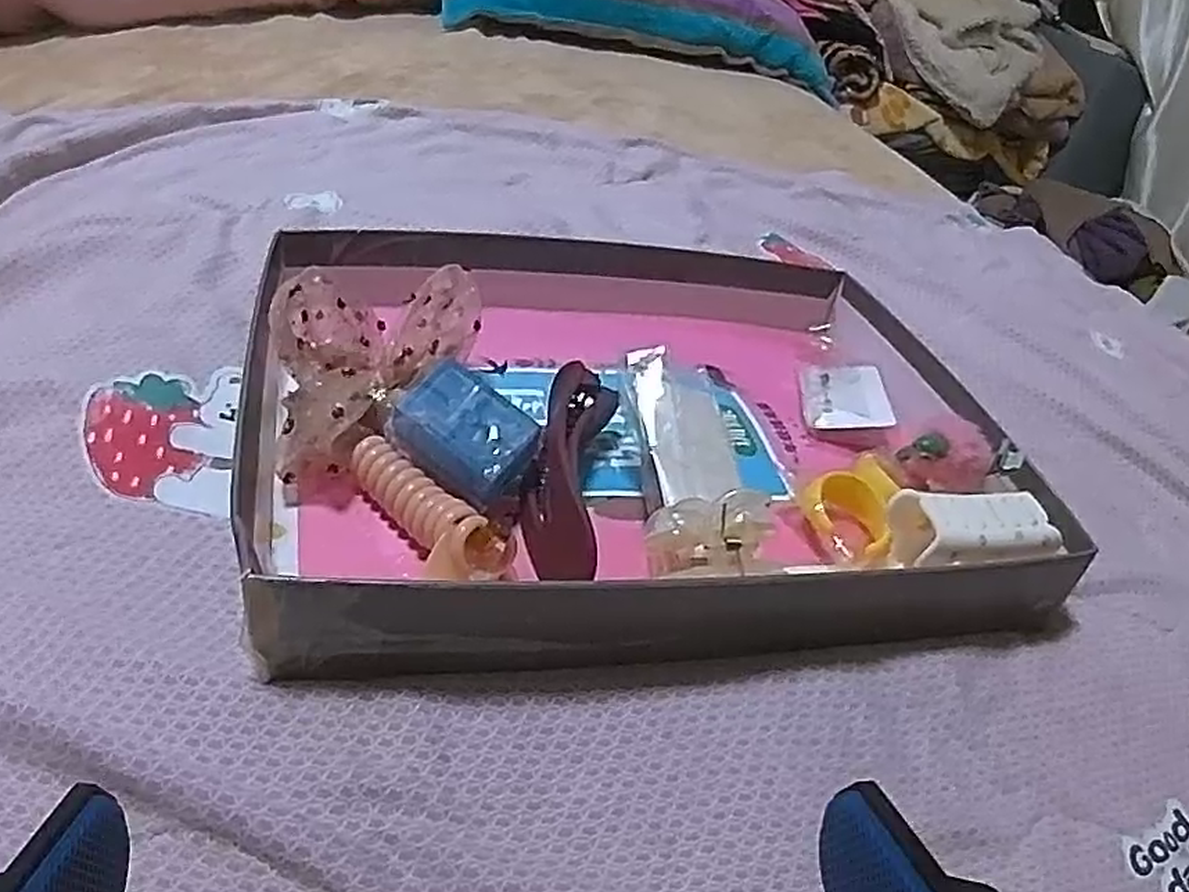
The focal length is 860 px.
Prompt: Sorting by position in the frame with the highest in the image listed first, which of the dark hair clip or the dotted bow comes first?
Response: the dotted bow

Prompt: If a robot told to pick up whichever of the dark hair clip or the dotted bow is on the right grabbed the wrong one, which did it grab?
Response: the dotted bow

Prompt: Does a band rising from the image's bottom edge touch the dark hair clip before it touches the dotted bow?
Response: yes

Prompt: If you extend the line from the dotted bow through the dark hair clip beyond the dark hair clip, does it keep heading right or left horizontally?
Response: right

